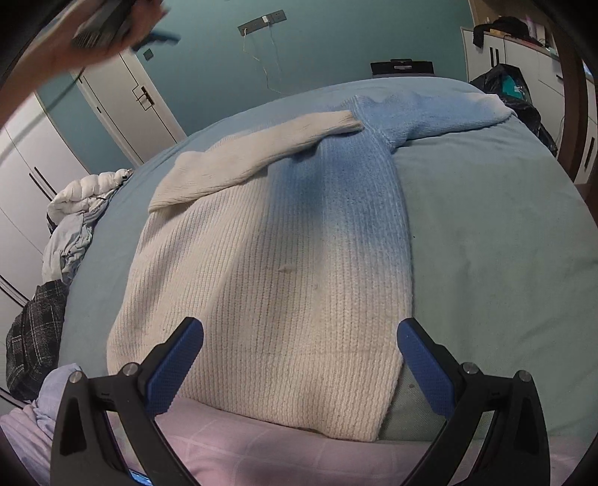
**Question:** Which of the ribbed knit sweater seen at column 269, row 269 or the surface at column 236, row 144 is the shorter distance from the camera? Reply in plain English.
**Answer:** Out of the ribbed knit sweater seen at column 269, row 269 and the surface at column 236, row 144, closest to the camera is the ribbed knit sweater seen at column 269, row 269.

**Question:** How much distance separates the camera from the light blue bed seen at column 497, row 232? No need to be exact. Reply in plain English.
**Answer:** As far as I can tell, the light blue bed seen at column 497, row 232 is 19 cm from the camera.

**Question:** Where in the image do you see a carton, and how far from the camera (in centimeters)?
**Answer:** I can't spot any carton.

